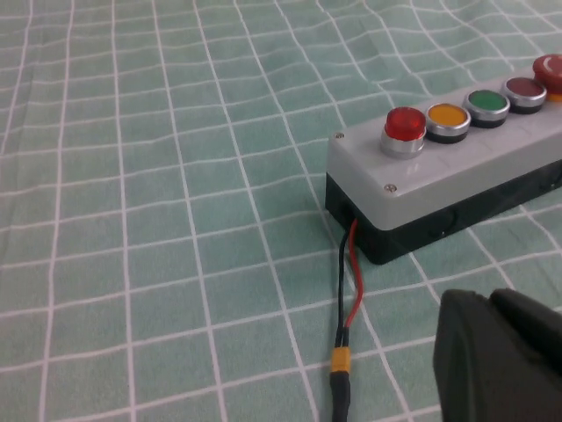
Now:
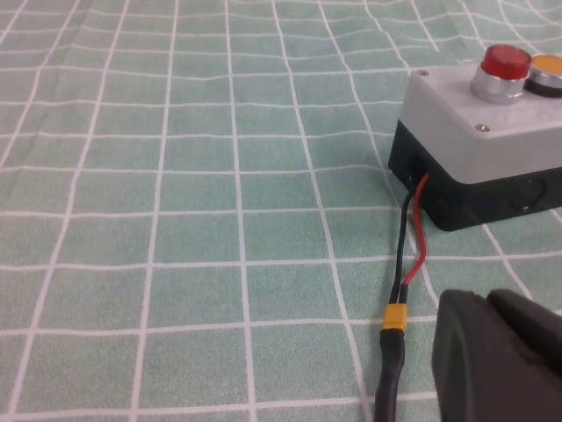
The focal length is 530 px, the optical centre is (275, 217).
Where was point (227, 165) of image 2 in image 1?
[185, 231]
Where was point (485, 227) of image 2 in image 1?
[411, 255]
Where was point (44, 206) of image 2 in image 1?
[28, 302]
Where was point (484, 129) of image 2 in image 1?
[392, 189]
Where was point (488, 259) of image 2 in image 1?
[415, 287]
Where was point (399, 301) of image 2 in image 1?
[342, 345]
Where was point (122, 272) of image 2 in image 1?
[107, 355]
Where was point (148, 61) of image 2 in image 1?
[98, 131]
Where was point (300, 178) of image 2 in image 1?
[250, 233]
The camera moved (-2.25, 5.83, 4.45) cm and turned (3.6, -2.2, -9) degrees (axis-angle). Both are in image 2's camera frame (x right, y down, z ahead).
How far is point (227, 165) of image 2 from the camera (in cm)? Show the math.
Match in image 1: (185, 231)
Lens distortion: small
Corrected for the turn = (185, 231) rotated by (-3.6, 2.2, 9) degrees = (202, 251)
Disparity in y = 251 - 165 = 86 px
Pixels from centre = 251 - 217 = 34 px
Depth = (focal length × move down - pixels from centre × move ahead) / disparity = (530 × 5.83 - 34 × 4.45) / 86 = (3089.9 - 151.3) / 86 = 2938.6 / 86 = 34.2 cm
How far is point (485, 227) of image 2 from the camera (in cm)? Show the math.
Match in image 1: (411, 255)
Lens distortion: small
Corrected for the turn = (411, 255) rotated by (-3.6, 2.2, 9) degrees = (424, 312)
Disparity in y = 312 - 227 = 85 px
Pixels from centre = 312 - 217 = 95 px
Depth = (focal length × move down - pixels from centre × move ahead) / disparity = (530 × 5.83 - 95 × 4.45) / 85 = (3089.9 - 422.75) / 85 = 2667.15 / 85 = 31.4 cm
